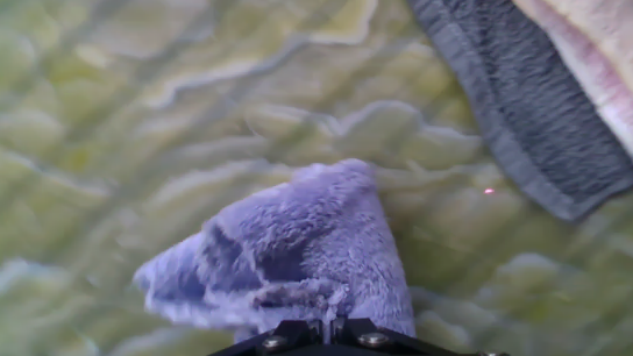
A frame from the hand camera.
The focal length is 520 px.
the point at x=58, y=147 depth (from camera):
11.8in
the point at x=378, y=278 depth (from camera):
8.4in
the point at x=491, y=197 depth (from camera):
11.5in
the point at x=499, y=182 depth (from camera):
11.5in
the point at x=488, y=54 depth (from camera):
11.1in
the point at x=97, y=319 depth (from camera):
12.0in
